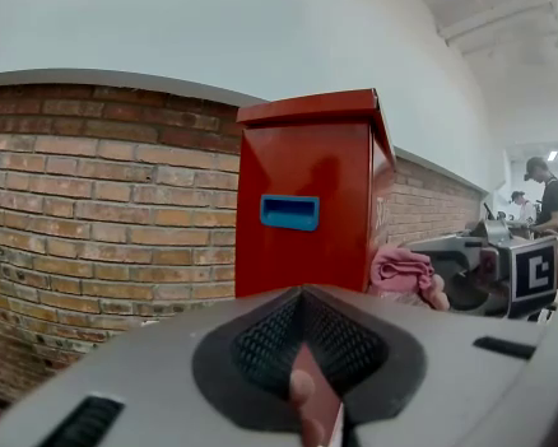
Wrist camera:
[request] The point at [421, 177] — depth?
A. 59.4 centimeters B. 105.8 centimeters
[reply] B. 105.8 centimeters
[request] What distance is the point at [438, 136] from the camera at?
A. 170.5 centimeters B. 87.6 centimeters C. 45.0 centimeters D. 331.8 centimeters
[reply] B. 87.6 centimeters
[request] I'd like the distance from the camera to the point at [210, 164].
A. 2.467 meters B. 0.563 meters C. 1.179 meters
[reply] B. 0.563 meters
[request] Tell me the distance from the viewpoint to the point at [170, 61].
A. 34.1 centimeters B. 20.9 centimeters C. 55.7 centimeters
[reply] A. 34.1 centimeters
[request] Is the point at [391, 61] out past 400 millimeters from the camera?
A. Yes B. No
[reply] A. Yes
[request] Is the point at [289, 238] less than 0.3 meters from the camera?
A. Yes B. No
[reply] A. Yes
